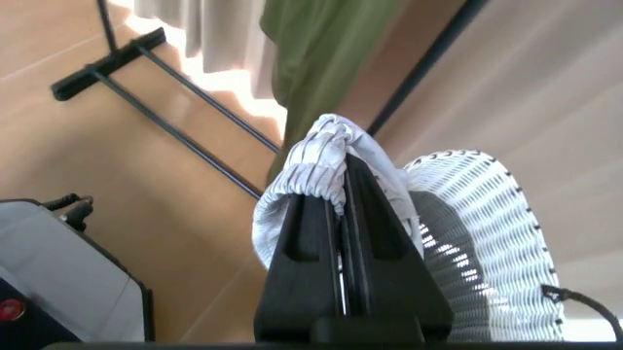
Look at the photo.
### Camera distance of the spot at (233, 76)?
Around 975 mm.

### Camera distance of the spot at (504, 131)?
Around 662 mm.

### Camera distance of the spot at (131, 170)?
Around 803 mm.

